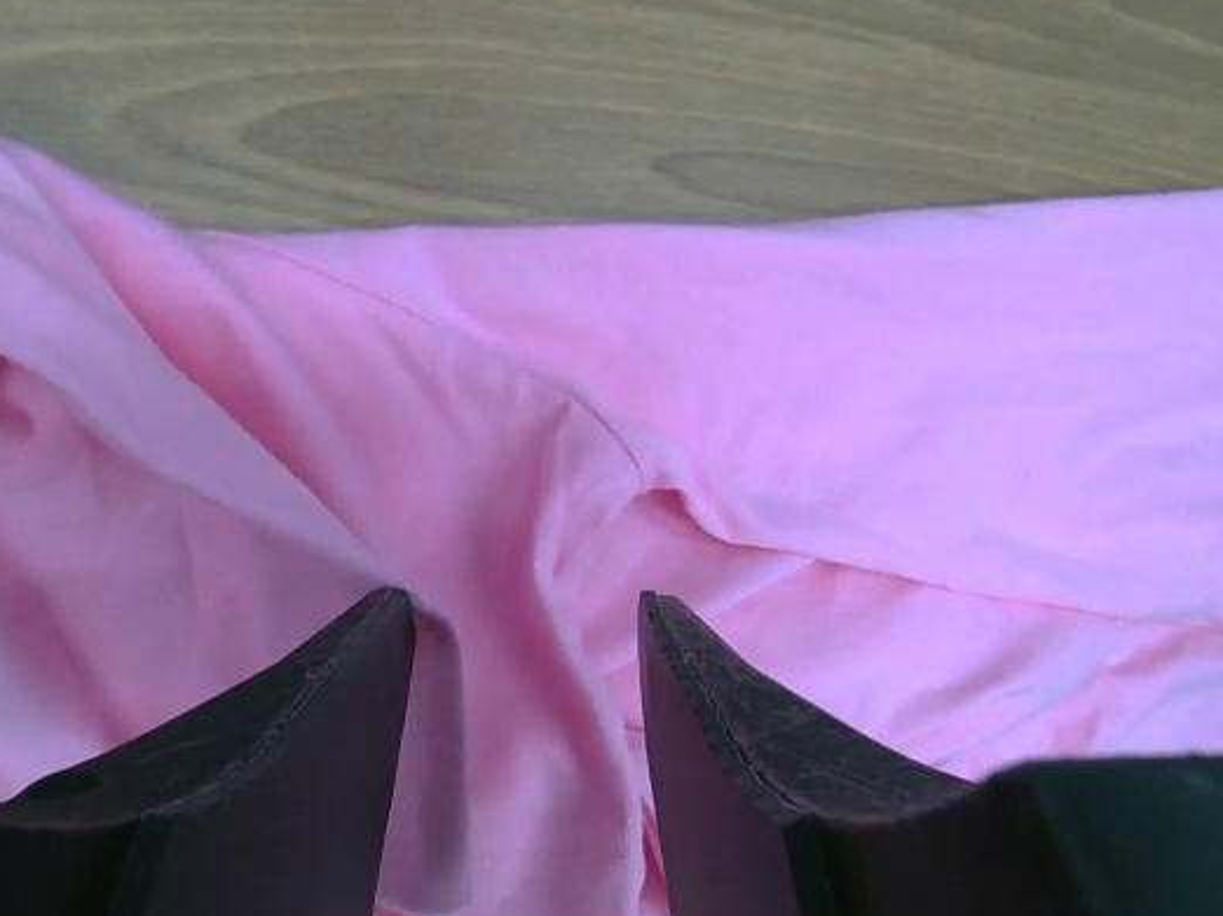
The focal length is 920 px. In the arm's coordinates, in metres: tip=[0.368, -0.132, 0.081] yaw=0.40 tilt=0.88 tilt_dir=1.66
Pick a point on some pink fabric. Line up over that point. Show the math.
Pink fabric: pixel (966, 462)
Where the gripper would land: (453, 572)
Gap right in the image ≈ 0.139 m
Gap up in the image ≈ 0.021 m
Image right, in the arm's axes = (cos(yaw), sin(yaw)) = (cos(0.40), sin(0.40)) = (0.921, 0.389)
Image up, in the arm's axes = (-sin(yaw), cos(yaw)) = (-0.389, 0.921)
Move = gap right × image right + gap up × image up = 0.139 × (0.921, 0.389) + 0.021 × (-0.389, 0.921) = (0.120, 0.073) m
Target = tip + move = (0.368, -0.132) + (0.120, 0.073) = (0.488, -0.059) m
Length of the move = √(0.120² + 0.073²) = 0.140 m
Lined up already (within 0.02 m)? 0.140 ≥ 0.02, so no
